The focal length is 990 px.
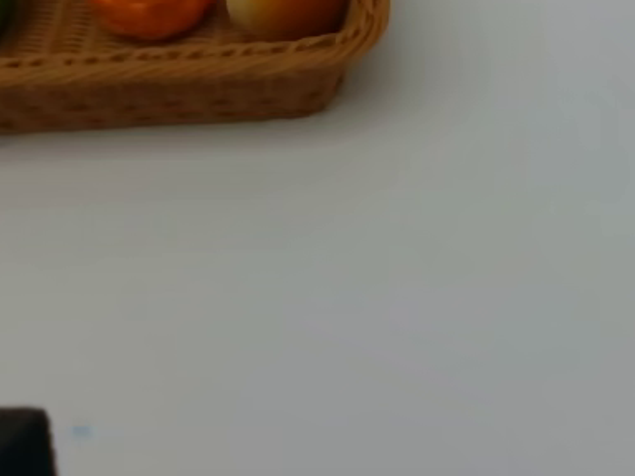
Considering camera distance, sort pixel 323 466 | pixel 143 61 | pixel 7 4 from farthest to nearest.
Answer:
pixel 7 4 → pixel 143 61 → pixel 323 466

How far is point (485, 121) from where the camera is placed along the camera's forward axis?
0.533 meters

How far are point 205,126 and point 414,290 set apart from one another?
164mm

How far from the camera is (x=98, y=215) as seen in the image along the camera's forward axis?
0.520m

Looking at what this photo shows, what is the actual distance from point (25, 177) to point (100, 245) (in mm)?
70

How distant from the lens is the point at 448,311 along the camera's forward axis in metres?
0.455

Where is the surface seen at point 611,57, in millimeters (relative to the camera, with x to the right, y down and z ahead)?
(167, -103, 555)

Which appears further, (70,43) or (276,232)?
(70,43)

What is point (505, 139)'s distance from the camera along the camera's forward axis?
0.522 meters

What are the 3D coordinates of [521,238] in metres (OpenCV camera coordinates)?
(0.099, 0.001, 0.478)

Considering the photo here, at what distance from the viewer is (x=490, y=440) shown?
0.412 m

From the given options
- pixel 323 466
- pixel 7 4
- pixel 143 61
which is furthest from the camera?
pixel 7 4

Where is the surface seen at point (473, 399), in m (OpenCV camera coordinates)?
(0.067, 0.069, 0.424)

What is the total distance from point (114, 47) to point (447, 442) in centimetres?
30.5

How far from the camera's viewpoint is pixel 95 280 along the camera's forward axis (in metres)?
0.493

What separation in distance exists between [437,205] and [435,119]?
0.063 metres

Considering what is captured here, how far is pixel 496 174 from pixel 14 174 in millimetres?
257

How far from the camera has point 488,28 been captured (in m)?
0.583

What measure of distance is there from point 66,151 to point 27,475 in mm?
458

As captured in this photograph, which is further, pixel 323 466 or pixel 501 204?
pixel 501 204

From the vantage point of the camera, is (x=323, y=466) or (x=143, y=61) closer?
(x=323, y=466)

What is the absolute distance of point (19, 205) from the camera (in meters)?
0.531

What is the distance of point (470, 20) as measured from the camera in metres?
0.590
